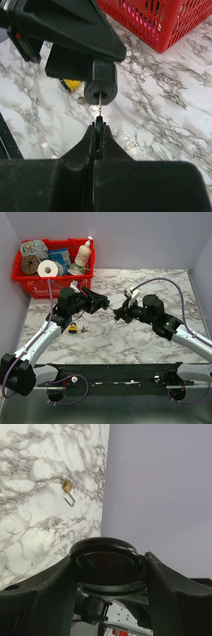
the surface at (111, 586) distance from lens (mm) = 134
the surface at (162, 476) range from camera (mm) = 721
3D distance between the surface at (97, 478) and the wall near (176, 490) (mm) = 334
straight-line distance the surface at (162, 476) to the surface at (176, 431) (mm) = 185
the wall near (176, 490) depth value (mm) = 706
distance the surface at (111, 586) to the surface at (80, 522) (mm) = 502
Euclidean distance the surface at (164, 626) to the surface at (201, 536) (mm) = 717
